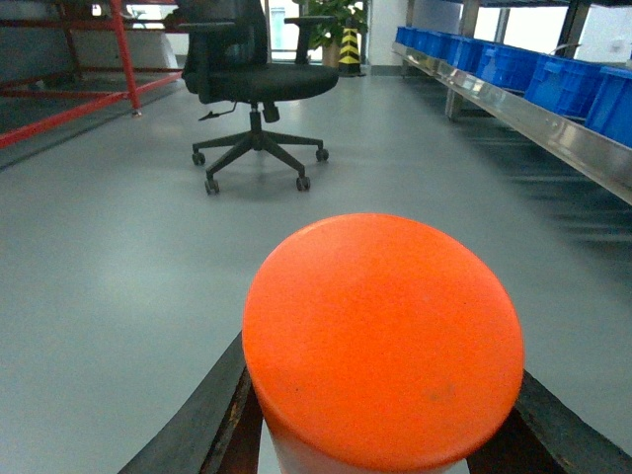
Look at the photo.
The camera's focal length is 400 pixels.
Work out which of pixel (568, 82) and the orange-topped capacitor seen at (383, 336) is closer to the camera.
The orange-topped capacitor seen at (383, 336) sits closer.
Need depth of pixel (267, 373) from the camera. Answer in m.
0.06 meters or so.
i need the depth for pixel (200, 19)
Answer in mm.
Somewhere near 1494 millimeters.
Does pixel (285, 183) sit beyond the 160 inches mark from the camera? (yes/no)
No
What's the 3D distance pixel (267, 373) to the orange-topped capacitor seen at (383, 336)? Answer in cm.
Approximately 2 centimeters.
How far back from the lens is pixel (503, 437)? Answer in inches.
Somewhere near 3 inches.
